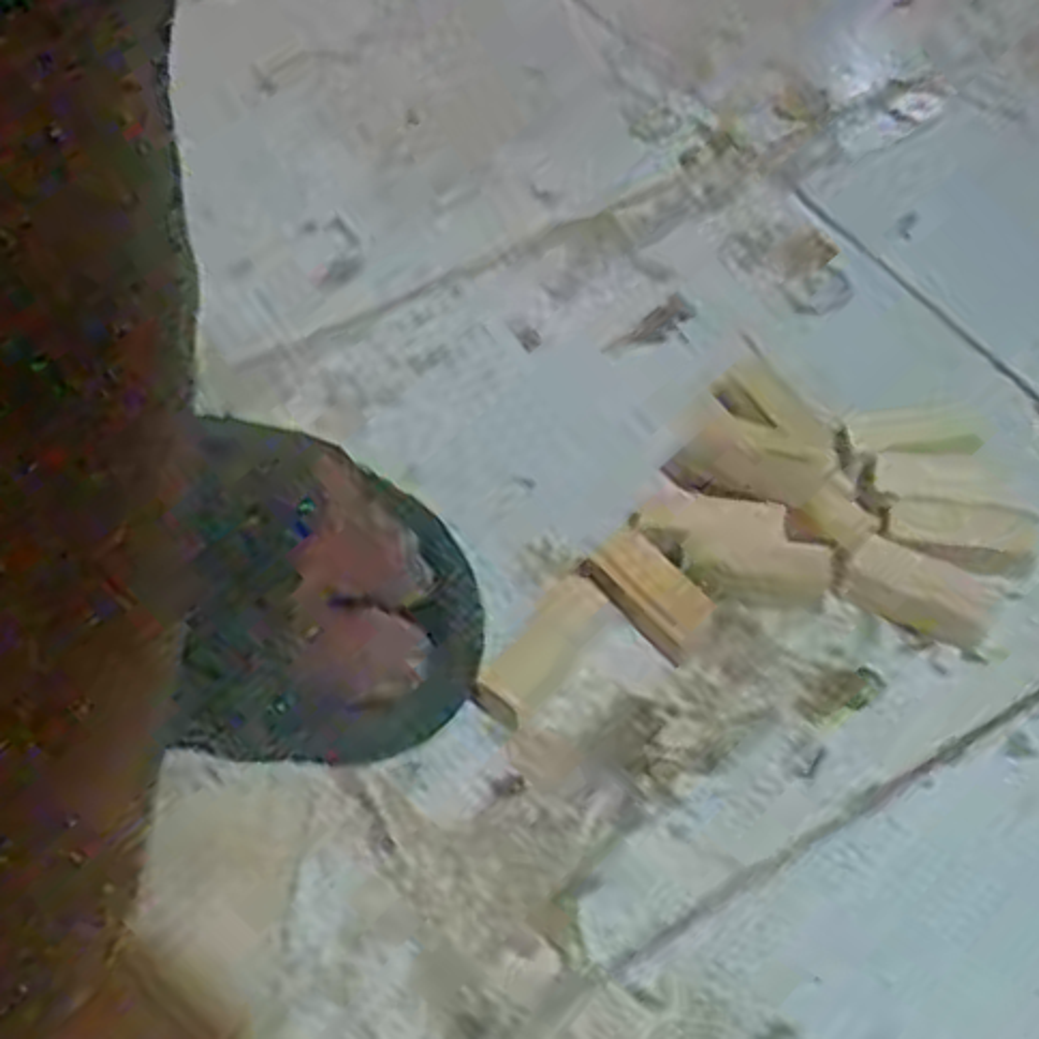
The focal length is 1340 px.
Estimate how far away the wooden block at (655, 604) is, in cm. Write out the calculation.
Opposite edges: (602, 543), (698, 639)
Physical span ≈ 4.8 cm
Span in pixels = sqrt((698 - 602)^2 + (639 - 543)^2) = 136 px
Distance from the camera = focal length * physical span / span in pixels = 1340 * 4.8 / 136 = 47.3 cm
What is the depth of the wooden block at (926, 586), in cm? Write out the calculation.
Opposite edges: (843, 561), (991, 621)
Physical span ≈ 5.5 cm
Span in pixels = sqrt((991 - 843)^2 + (621 - 561)^2) = 160 px
Distance from the camera = focal length * physical span / span in pixels = 1340 * 5.5 / 160 = 46.1 cm
